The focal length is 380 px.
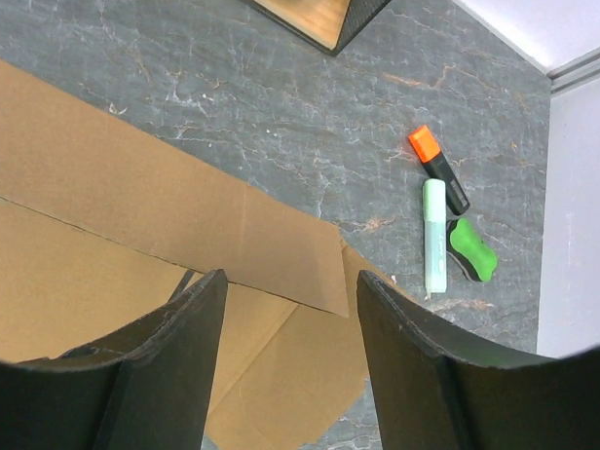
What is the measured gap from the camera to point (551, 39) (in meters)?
0.55

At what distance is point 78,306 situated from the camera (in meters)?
0.25

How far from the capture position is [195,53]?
1.036 feet

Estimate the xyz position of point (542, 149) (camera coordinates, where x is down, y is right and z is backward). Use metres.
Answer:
(-0.106, 0.338, -0.531)

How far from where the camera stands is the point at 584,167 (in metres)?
0.52

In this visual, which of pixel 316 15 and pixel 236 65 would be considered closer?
pixel 236 65

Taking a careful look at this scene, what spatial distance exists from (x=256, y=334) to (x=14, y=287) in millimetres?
163

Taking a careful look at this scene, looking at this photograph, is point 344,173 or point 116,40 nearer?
point 116,40

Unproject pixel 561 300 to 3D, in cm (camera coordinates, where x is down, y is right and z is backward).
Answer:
(9.6, 33.3, -48.5)

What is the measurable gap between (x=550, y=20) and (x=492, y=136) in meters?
0.20

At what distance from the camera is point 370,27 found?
41.5cm

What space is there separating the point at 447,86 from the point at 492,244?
0.20 metres

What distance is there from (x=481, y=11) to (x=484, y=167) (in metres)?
0.23

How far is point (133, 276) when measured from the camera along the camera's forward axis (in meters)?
0.27

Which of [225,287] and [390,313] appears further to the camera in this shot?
[225,287]

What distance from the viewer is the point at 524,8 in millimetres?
514

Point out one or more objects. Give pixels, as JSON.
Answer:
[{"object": "raised panel", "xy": [131, 185]}]

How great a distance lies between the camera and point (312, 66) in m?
0.37
